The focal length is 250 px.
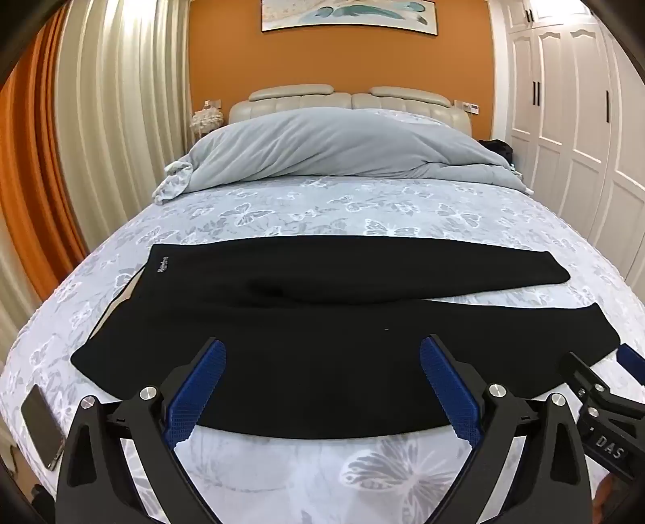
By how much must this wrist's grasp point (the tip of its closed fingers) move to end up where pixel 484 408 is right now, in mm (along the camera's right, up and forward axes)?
(52, -10, -71)

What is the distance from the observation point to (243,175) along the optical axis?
85.6cm

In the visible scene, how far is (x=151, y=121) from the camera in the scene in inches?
49.57

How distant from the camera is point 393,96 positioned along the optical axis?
4.717 ft

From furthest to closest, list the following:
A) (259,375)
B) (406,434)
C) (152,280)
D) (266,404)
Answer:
(152,280)
(259,375)
(266,404)
(406,434)

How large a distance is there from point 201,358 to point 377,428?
0.194 metres

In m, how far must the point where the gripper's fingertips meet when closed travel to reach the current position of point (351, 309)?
0.201

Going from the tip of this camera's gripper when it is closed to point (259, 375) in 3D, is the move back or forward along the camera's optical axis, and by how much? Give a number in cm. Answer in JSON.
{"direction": "forward", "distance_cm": 12.4}

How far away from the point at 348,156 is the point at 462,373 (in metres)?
0.891

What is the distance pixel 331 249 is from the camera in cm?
44.1

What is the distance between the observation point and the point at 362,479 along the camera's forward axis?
0.166 meters

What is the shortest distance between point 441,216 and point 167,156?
78.67 inches

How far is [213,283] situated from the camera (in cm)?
35.2

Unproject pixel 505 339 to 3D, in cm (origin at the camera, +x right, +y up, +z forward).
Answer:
(24.9, -9.3, 26.9)

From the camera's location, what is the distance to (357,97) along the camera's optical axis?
1489 millimetres

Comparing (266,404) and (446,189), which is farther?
(446,189)

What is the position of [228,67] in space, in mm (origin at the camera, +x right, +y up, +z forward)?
(-808, 1734, 1481)

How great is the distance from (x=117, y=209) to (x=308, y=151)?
1.274m

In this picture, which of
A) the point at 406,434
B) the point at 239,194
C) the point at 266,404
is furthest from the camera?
the point at 239,194

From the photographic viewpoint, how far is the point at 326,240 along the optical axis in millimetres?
466

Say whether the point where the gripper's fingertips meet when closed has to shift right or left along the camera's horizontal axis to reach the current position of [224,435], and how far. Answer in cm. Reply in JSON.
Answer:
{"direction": "left", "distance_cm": 10.0}

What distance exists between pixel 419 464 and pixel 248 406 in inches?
7.12

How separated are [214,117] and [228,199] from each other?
1.482 metres

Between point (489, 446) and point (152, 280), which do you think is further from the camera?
point (152, 280)

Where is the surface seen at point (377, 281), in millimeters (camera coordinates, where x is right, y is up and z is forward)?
(79, -15, 362)

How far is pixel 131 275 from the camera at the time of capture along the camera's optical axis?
42.0 centimetres

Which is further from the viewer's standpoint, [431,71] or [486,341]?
[431,71]
